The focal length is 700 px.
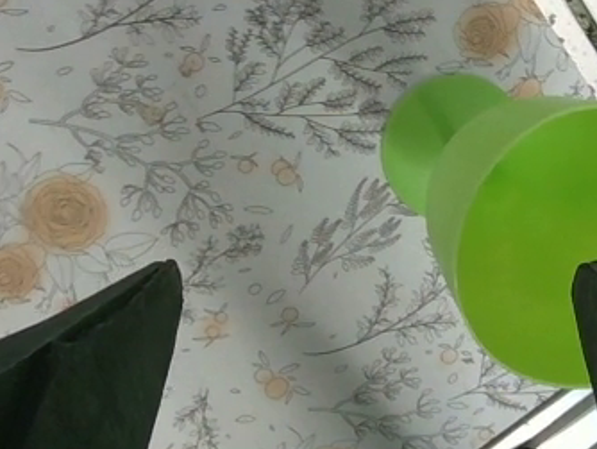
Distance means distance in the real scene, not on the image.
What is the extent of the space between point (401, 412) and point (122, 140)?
206mm

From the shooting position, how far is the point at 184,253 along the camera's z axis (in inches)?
14.14

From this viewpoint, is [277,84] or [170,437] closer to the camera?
[277,84]

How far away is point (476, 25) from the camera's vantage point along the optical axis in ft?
1.080

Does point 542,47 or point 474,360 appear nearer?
point 542,47

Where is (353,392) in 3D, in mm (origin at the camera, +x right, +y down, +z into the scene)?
(30, 91, 384)

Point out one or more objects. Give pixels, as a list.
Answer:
- green glass (572, 229)

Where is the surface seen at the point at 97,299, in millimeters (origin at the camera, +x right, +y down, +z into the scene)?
(-34, 13, 124)

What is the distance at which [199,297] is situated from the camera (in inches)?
14.41

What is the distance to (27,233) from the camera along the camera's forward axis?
0.355 m

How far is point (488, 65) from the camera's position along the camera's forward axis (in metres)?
0.334

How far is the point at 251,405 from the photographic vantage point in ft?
1.260

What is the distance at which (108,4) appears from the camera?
0.325 m

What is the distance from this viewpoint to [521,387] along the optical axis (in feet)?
1.264

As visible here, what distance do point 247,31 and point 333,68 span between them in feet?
0.144

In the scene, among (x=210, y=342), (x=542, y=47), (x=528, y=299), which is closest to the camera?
(x=528, y=299)

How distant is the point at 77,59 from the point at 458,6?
18.0cm

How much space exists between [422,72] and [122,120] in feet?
0.477
